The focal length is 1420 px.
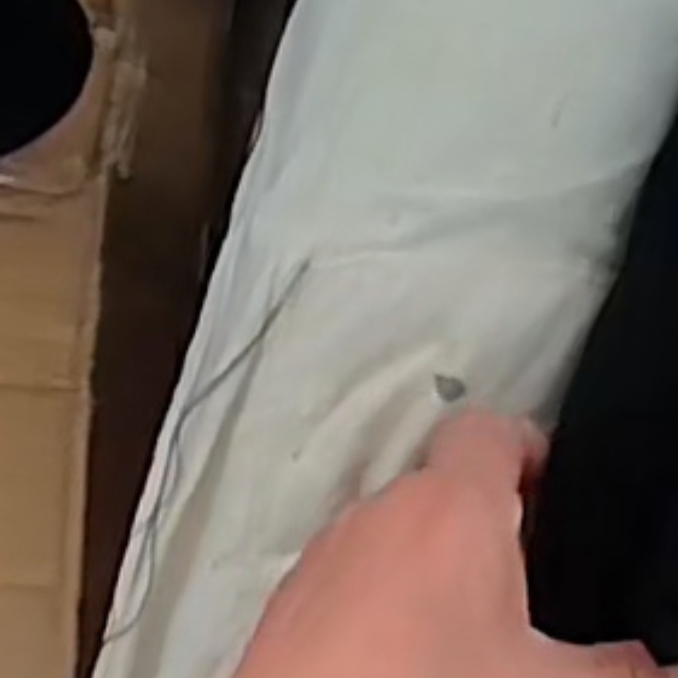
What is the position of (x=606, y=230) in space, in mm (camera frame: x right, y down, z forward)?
(79, -32, 415)

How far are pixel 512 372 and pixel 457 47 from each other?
0.093 m

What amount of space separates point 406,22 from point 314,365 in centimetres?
10.2

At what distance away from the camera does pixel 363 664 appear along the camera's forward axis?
31.4 centimetres

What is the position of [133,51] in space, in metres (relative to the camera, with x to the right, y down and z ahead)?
(-0.086, -0.122, 0.609)

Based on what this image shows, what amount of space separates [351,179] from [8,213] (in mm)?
242

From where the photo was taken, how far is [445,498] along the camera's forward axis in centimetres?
34.6

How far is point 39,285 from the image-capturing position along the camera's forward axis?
1.993ft

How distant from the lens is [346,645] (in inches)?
12.56

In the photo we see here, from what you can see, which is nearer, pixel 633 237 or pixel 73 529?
pixel 633 237

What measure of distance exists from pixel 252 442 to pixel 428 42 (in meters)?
0.130

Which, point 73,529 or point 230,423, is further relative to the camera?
point 73,529

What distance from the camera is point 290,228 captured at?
42.2 centimetres

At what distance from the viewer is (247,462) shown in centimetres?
43.0

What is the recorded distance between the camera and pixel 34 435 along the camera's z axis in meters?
0.615

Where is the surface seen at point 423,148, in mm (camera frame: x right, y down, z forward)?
(24, -54, 398)

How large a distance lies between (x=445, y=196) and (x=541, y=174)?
0.029 metres

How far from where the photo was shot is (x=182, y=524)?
0.441 meters

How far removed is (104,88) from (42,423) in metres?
0.144

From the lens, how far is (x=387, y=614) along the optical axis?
323 mm
